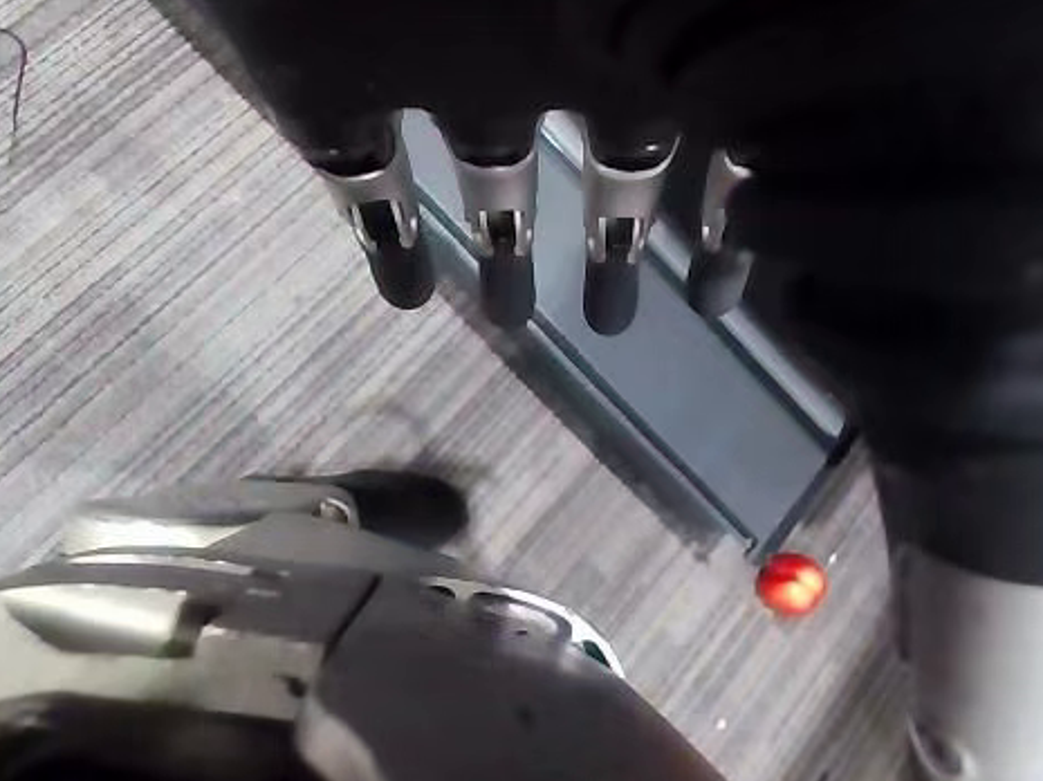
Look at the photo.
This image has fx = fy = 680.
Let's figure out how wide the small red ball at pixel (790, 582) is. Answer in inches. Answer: 2.0 in
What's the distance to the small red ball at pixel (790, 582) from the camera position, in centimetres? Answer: 50.2 cm
